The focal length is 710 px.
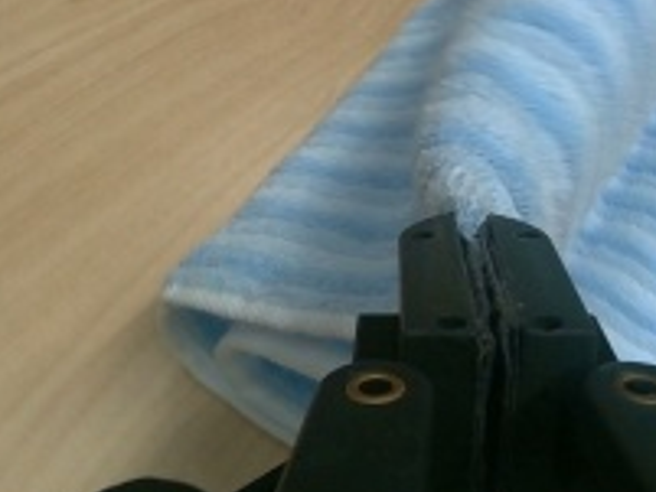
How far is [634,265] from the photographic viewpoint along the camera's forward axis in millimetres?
219

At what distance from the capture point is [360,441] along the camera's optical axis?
66 millimetres

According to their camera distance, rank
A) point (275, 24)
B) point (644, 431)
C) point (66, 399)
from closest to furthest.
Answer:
point (644, 431) → point (66, 399) → point (275, 24)

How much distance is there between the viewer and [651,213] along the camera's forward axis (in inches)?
9.08

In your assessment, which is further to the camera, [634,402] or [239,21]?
[239,21]

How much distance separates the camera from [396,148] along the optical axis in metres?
0.23

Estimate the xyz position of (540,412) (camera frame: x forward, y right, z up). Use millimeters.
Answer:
(78, 24, -19)

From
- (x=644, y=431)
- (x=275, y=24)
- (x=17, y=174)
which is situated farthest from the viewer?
(x=275, y=24)

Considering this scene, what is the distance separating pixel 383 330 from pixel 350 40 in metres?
0.20

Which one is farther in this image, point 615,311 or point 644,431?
point 615,311

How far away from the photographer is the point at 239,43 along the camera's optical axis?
0.26 meters

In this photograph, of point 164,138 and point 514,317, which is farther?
point 164,138

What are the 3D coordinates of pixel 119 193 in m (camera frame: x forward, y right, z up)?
(0.224, -0.063, 0.016)

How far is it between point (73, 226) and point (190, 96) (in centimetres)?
6.1

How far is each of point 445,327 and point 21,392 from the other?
0.478 ft

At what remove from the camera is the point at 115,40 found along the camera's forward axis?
0.849ft

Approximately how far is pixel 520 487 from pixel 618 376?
18mm

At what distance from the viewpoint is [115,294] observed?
0.21m

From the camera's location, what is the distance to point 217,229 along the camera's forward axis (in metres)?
0.22

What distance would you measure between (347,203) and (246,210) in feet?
0.10

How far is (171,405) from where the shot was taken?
0.624 feet

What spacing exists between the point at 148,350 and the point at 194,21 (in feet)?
0.43

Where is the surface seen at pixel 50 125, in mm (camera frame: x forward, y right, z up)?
(237, -88, 39)
